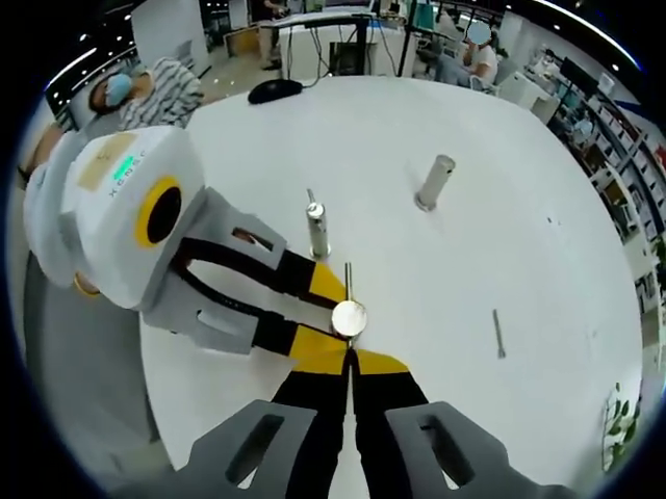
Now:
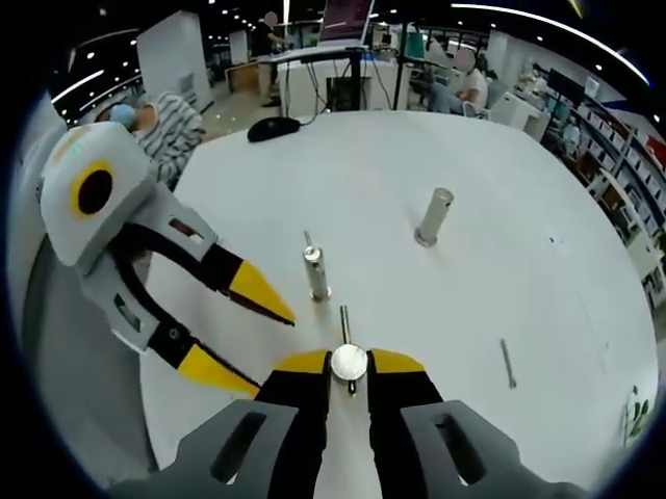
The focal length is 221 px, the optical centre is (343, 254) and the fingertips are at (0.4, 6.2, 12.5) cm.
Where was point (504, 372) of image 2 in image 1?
[494, 341]
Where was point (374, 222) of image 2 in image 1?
[375, 184]
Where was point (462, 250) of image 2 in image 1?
[460, 217]
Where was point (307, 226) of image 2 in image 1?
[309, 183]
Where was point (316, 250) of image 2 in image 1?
[319, 206]
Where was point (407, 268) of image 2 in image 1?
[406, 230]
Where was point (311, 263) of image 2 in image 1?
[314, 219]
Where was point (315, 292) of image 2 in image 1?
[316, 249]
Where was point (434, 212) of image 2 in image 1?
[435, 178]
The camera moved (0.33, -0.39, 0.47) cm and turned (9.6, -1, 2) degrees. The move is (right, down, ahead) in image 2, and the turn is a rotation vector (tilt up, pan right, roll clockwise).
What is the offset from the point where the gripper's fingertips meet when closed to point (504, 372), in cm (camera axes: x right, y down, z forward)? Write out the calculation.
Match in image 1: (494, 341)
Lens distortion: too large to triangulate
Depth ≈ 14.3 cm
Right of the camera ≈ 15.0 cm
Down from the camera ≈ 11.1 cm
From the fingertips = (right, down, depth) - fingertips = (15.0, 11.1, 14.3) - (0.4, 6.2, 12.5) = (14.6, 4.9, 1.8) cm
Between the fingers? no
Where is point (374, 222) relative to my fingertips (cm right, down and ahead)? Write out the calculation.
Match in image 1: (375, 184)
Lens distortion: small
Without the rotation = (375, 184) rotated by (-9.6, 1, -2) degrees = (376, 222)
Shift in x = 376 - 374 = 2 px, too small to triangulate
Depth ≈ 24.5 cm
Right of the camera = (x - centre x) × depth / focal length = (374 - 343) × 24.5 / 221 = 3.4 cm
Down from the camera = (y - centre y) × depth / focal length = (222 - 254) × 24.5 / 221 = -3.5 cm
From the fingertips = (right, down, depth) - fingertips = (3.4, -3.5, 24.5) - (0.4, 6.2, 12.5) = (3.0, -9.7, 12.0) cm
Between the fingers? no
